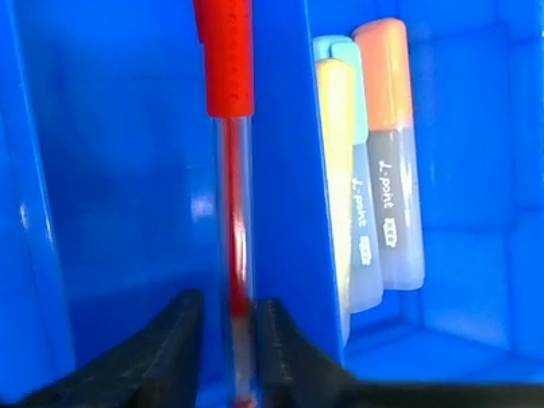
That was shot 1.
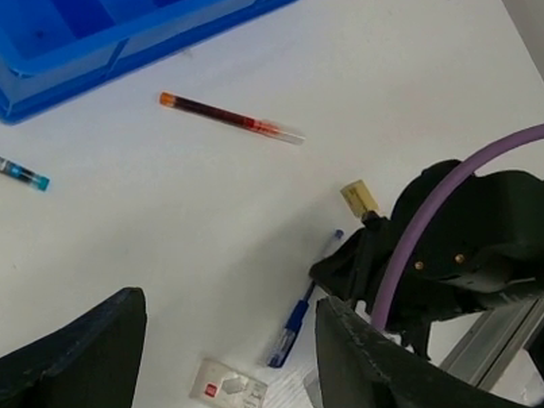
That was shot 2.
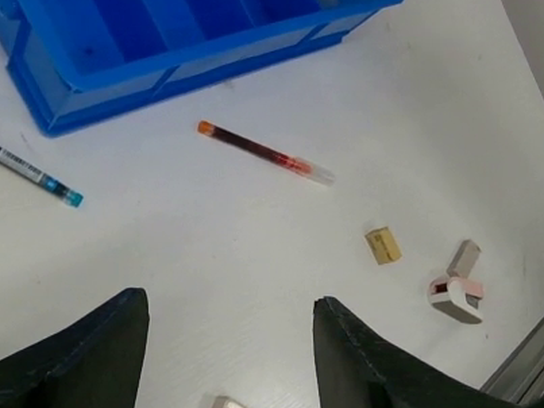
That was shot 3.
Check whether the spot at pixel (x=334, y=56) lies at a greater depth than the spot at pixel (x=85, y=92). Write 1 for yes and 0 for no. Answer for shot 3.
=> 1
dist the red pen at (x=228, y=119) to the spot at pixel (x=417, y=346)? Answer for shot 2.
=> Approximately 24.3 centimeters.
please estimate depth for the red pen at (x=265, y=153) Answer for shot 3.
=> Approximately 46.5 centimeters.
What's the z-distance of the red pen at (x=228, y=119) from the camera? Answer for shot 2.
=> Approximately 46.7 centimeters.
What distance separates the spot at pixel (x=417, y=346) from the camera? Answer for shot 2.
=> Approximately 36.6 centimeters.
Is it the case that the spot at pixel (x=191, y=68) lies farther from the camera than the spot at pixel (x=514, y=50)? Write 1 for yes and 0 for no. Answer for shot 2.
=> 0
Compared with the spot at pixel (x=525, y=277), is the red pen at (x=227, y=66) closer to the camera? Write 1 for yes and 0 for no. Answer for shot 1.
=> 1
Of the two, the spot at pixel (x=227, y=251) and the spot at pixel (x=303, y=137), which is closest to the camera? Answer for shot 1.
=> The spot at pixel (x=227, y=251).
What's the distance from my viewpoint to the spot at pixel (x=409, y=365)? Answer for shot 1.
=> Approximately 21.4 centimeters.
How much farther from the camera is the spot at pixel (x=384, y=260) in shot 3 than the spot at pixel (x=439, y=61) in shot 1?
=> 28.6 centimeters.
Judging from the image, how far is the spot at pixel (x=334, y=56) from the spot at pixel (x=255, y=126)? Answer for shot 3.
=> Approximately 14.4 centimeters.
